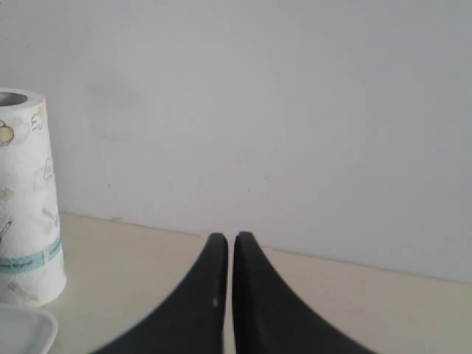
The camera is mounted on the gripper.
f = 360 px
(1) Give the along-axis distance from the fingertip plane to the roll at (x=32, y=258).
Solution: 25.7 cm
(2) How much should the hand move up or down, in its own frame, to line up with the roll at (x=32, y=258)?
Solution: down by 17.9 cm
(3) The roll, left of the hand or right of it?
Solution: left
